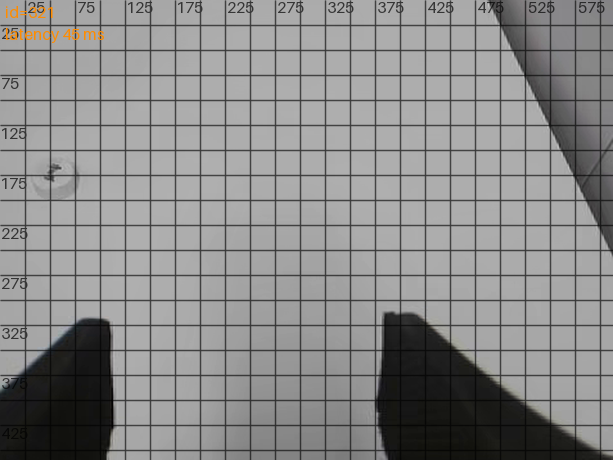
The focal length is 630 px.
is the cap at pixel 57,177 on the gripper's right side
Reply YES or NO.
NO.
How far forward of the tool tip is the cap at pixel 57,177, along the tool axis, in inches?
~12.8 in.
